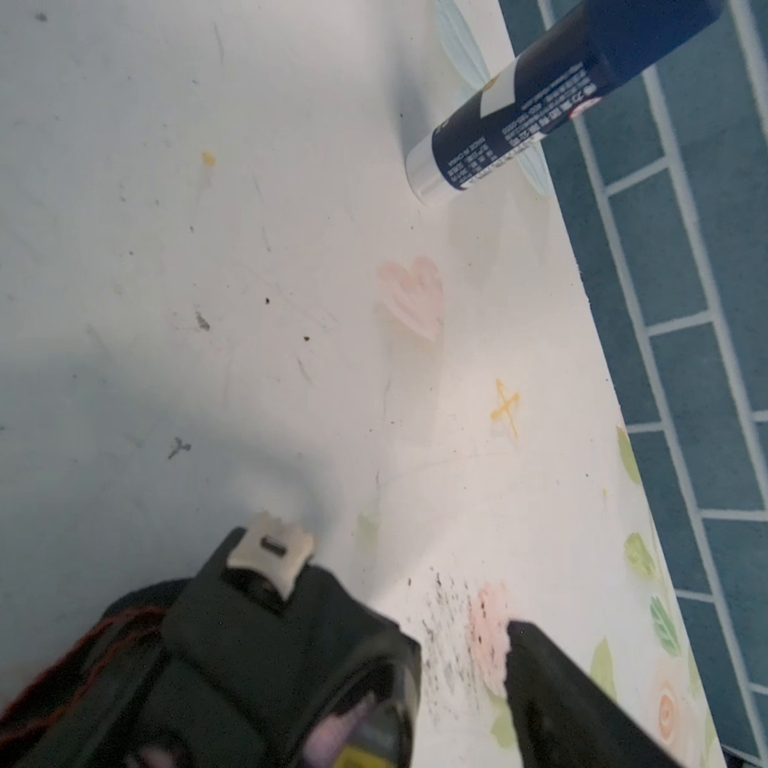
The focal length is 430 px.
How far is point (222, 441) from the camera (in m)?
0.12
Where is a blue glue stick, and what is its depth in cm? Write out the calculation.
Pixel: (611, 38)
Opposite edges: (532, 45), (580, 113)
Span in pixels = √((580 - 532)² + (113 - 45)²) = 83 px
True span ≈ 2.5 cm
Depth = focal length · true span / span in pixels = 430 · 2.5 / 83 = 13.0 cm
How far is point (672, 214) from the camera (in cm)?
27.3
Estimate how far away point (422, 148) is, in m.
0.18
